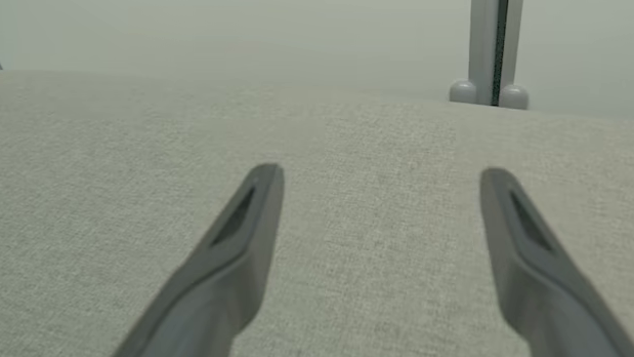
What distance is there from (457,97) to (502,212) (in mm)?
637

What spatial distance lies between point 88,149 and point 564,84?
0.555 m

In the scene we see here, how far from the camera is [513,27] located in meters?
0.608

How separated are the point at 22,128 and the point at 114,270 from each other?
0.235m

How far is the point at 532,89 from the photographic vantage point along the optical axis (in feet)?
2.131

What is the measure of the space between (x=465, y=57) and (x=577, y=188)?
40.8 centimetres

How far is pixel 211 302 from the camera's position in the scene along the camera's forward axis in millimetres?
79

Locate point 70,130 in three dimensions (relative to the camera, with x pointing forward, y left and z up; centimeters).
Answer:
(44.1, 20.1, 4.0)

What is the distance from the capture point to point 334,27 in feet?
2.340

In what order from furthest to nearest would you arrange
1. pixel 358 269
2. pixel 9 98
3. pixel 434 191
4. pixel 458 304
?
pixel 9 98 > pixel 434 191 > pixel 358 269 > pixel 458 304

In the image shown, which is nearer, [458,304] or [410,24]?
[458,304]

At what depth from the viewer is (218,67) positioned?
845mm

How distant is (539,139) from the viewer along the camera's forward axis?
0.347 m

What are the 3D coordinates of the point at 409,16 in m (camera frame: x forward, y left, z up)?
(0.659, -0.125, 0.219)

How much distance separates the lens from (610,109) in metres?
0.611

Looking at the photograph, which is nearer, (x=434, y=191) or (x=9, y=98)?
(x=434, y=191)

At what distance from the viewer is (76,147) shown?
0.413 metres

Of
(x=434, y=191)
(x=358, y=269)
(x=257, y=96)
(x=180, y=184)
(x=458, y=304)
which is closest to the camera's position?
(x=458, y=304)

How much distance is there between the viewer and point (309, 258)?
0.899 ft

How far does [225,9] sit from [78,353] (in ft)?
2.047

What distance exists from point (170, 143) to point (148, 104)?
3.78 inches

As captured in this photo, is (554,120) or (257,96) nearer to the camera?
(554,120)

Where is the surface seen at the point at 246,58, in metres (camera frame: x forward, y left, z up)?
(0.815, 0.110, 0.191)
